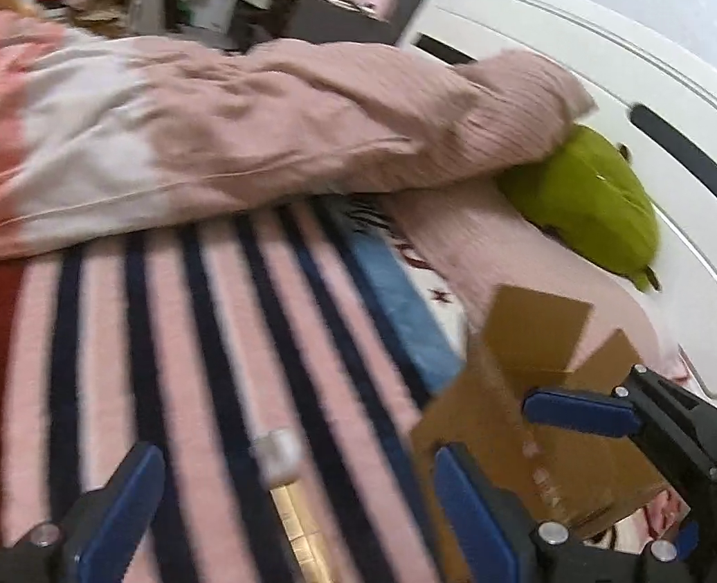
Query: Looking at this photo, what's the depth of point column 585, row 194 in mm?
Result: The picture puts point column 585, row 194 at a depth of 638 mm.
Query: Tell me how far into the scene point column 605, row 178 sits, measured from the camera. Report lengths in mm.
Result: The distance from the camera to point column 605, row 178 is 631 mm.
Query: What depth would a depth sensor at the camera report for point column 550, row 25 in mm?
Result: Point column 550, row 25 has a depth from the camera of 864 mm.
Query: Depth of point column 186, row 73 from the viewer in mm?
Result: The range from the camera to point column 186, row 73 is 475 mm.
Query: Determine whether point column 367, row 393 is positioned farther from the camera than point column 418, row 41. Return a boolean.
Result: False
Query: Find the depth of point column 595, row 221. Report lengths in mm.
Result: The picture puts point column 595, row 221 at a depth of 633 mm.
